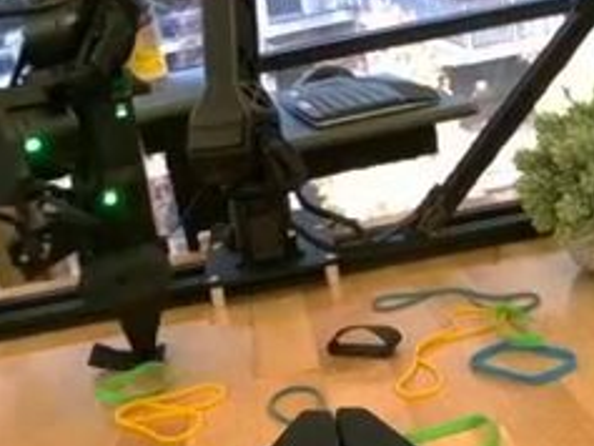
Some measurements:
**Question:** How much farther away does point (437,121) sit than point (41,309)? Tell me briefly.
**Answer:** Measured from the camera, point (437,121) sits behind point (41,309) by 292mm.

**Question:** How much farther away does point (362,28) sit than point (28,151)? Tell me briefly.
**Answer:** Measured from the camera, point (362,28) sits behind point (28,151) by 2243mm.

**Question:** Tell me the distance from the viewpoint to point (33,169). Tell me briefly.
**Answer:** The range from the camera to point (33,169) is 529mm.

